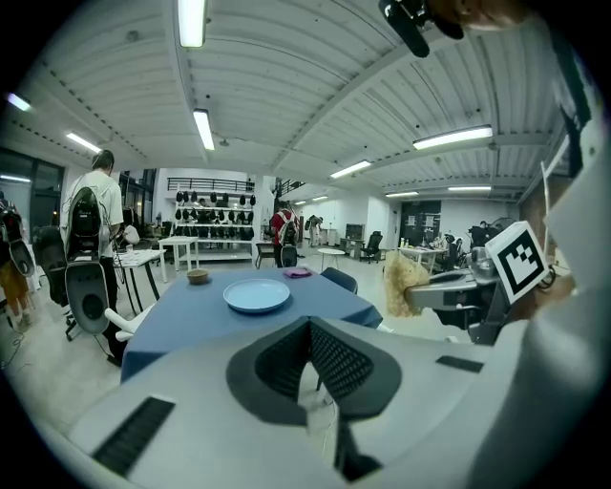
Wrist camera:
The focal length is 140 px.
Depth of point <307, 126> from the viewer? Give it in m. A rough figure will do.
Around 2.00m.

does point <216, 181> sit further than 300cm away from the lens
yes

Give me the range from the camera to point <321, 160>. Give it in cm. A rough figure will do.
339cm, roughly.

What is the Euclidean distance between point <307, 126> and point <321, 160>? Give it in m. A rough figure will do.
1.45m or so.

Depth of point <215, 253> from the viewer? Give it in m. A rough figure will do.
3.41m, roughly.

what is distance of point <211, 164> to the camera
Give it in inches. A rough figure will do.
127in.

